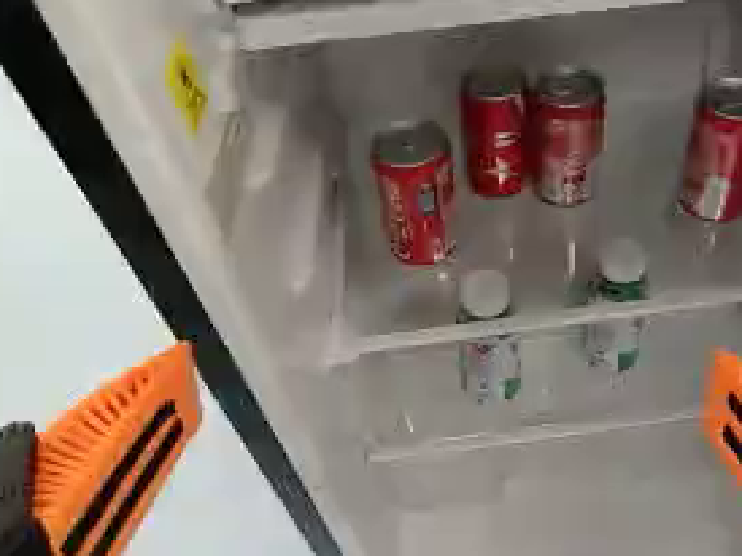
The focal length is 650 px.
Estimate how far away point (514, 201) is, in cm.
57.1
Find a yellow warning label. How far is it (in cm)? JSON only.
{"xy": [184, 87], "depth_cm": 25.5}
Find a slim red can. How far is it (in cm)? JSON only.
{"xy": [492, 98], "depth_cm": 48.8}
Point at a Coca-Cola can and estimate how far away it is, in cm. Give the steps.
Pixel: (570, 101)
Edge pixels: (566, 68), (566, 203)
Span in the image = 203 - 68 = 135 px
Physical span ≈ 10.8 cm
Depth = focal length * physical span / span in the image = 650 * 10.8 / 135 = 52.0 cm
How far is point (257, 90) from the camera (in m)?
0.362
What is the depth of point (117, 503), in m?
0.137
